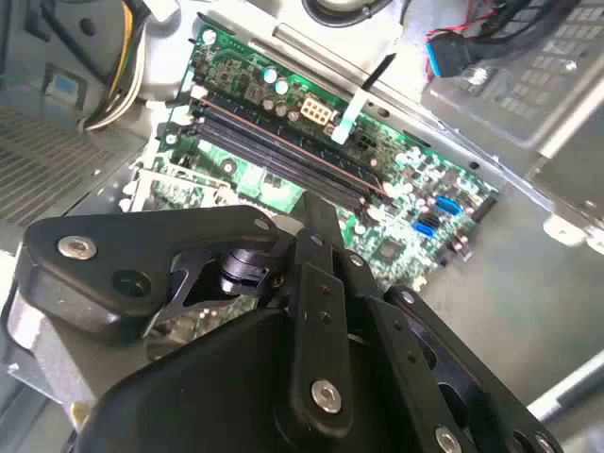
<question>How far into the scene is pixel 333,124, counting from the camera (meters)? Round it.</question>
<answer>about 0.23 m</answer>
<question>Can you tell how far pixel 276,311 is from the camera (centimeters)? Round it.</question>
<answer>about 9 cm</answer>
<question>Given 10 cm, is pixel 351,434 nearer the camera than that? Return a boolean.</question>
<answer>true</answer>
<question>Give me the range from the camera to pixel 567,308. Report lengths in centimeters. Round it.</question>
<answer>about 21 cm</answer>
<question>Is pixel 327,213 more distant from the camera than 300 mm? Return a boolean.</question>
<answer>false</answer>
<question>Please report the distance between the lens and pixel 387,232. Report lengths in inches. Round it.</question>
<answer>about 11 in</answer>
